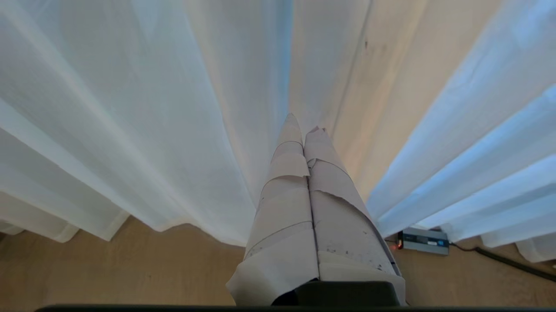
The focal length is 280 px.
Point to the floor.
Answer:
(130, 264)

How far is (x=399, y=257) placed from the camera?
1262 millimetres

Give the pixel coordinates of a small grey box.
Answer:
[424, 241]
